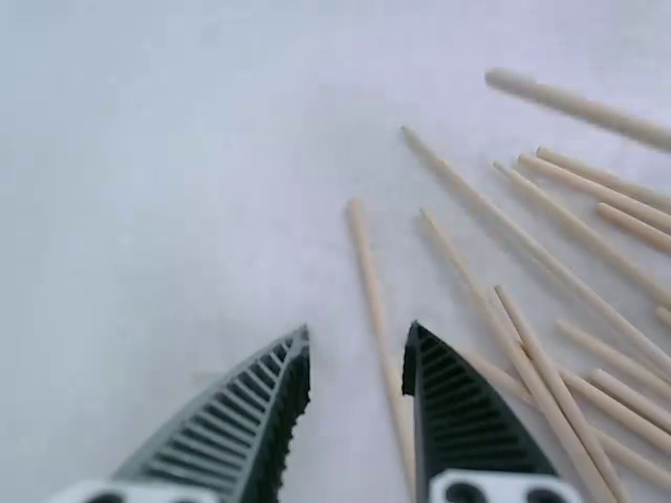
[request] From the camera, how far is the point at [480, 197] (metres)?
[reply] Approximately 0.190m.
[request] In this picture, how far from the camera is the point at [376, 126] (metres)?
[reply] 0.214m or so.
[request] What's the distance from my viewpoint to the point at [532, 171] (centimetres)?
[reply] It's about 19.4cm away.
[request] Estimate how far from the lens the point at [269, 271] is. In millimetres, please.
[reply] It's 196mm away.
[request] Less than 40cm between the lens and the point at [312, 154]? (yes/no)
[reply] yes
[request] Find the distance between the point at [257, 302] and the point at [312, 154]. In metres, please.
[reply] Around 0.071m, point to point.
